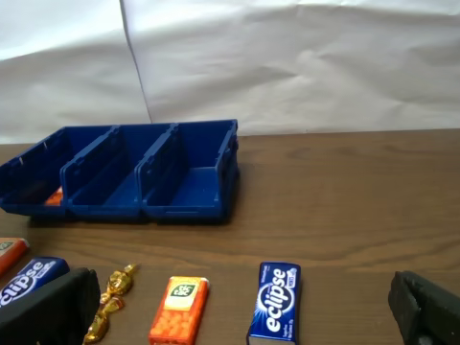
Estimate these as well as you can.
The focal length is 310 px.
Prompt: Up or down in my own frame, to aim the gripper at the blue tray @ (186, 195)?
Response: Down.

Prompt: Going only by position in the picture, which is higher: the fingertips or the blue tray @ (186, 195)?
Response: The blue tray @ (186, 195).

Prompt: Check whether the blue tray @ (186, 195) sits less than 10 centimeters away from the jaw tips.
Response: No.

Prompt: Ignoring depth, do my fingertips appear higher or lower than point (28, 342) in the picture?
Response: Higher.

